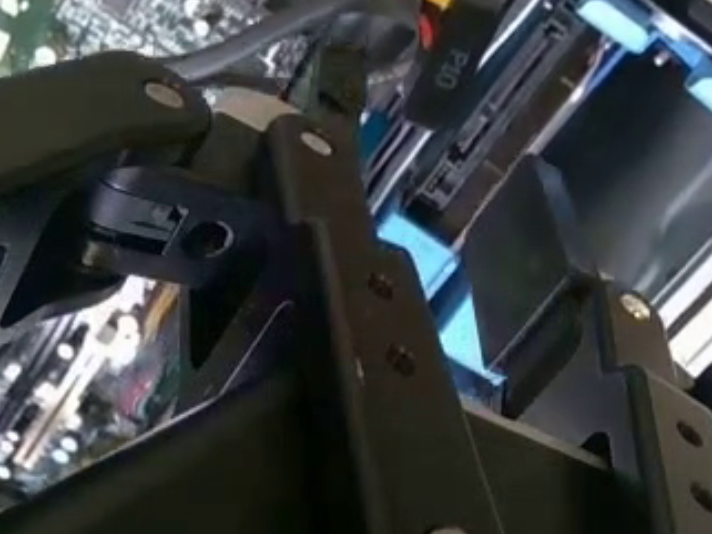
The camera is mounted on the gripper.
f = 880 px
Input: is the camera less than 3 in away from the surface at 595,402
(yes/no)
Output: no
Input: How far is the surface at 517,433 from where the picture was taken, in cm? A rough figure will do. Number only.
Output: 9
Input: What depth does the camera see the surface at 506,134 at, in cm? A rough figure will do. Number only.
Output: 21
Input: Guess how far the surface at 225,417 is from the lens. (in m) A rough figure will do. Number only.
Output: 0.08
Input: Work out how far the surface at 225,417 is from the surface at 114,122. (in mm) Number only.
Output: 37
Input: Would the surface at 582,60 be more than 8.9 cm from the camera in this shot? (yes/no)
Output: yes
